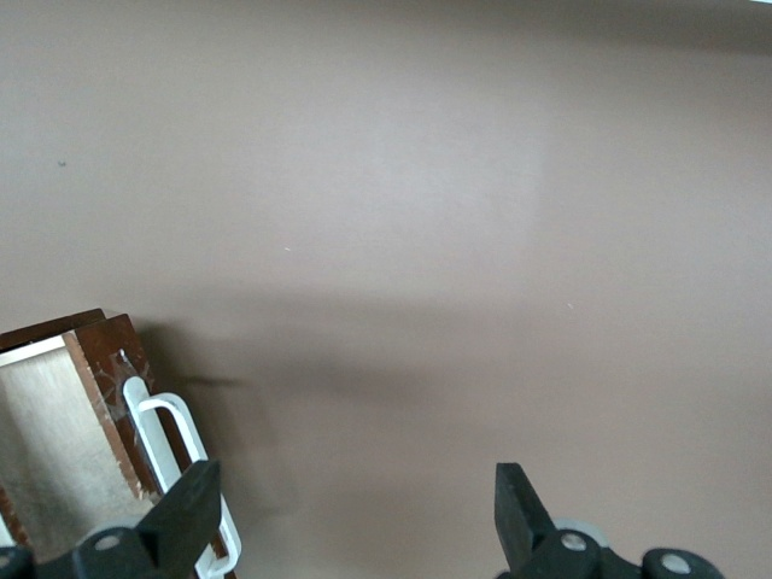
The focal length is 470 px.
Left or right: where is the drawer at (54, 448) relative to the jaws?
Left.

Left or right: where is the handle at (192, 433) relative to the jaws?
Left.

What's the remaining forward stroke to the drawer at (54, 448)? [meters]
0.238 meters.

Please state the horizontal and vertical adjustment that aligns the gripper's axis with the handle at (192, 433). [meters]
Left 0.168 meters and down 0.117 meters.

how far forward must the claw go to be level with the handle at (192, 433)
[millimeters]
251 millimeters.

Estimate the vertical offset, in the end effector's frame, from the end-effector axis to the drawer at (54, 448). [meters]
Down 0.125 meters.

